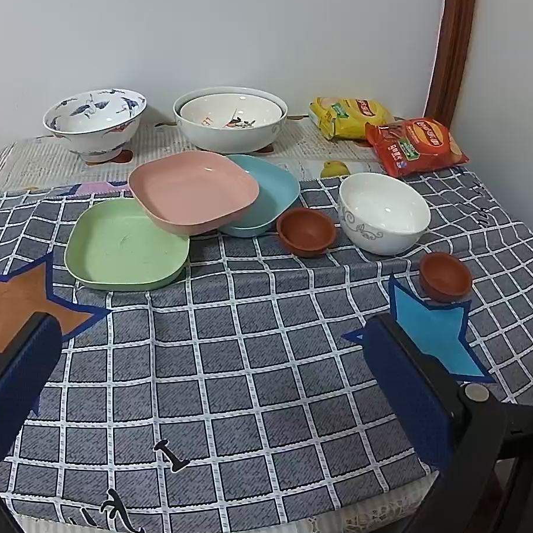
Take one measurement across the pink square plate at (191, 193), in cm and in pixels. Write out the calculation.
Physical span ≈ 13.6 cm
Edge pixels: (144, 208), (248, 173)
Apparent span = √((248 - 144)² + (208 - 173)²) = 110 px
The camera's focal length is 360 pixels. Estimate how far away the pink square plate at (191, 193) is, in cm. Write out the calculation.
Depth = focal length · physical span / apparent span = 360 · 13.6 / 110 = 44.5 cm
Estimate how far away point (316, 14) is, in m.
0.613
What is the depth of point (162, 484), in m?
0.219
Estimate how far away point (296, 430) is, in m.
0.256
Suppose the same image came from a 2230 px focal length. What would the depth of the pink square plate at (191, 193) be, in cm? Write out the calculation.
Depth = focal length · physical span / apparent span = 2230 · 13.6 / 110 = 275.7 cm
